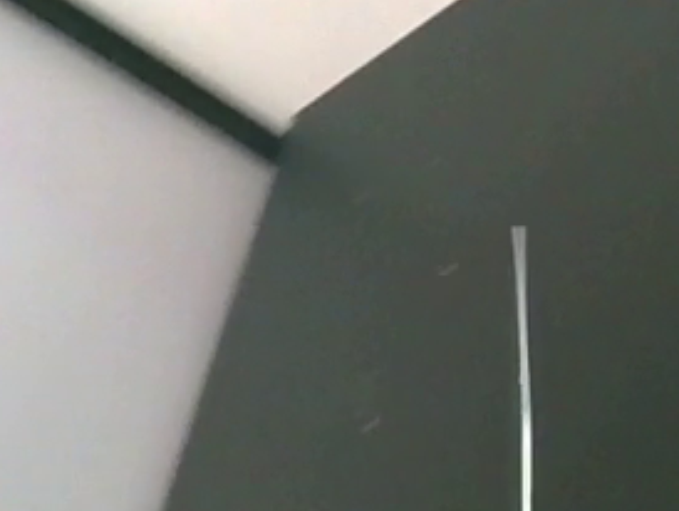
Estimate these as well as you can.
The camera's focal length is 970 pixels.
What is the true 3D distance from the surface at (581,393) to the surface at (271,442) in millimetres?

about 303 mm

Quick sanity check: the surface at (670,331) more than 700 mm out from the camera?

no

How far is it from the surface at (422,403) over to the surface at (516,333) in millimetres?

about 78 mm

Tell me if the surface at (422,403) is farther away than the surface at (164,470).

no

